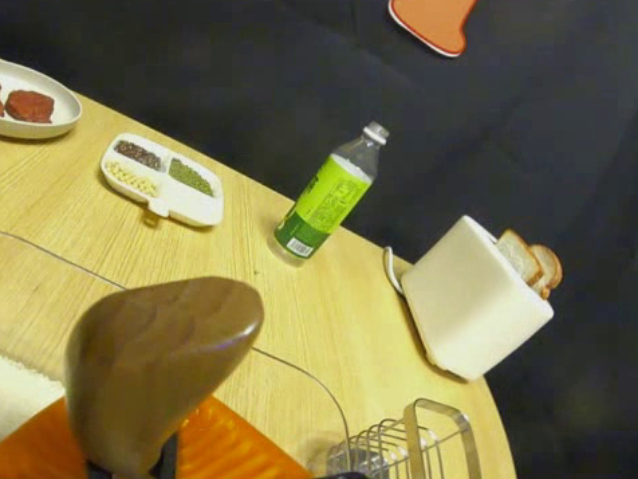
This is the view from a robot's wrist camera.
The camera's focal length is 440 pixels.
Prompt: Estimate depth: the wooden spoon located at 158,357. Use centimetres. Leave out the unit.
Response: 7.9

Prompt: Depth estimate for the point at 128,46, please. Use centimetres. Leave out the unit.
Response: 57.3

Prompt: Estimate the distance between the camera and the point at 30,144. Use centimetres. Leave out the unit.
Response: 39.5

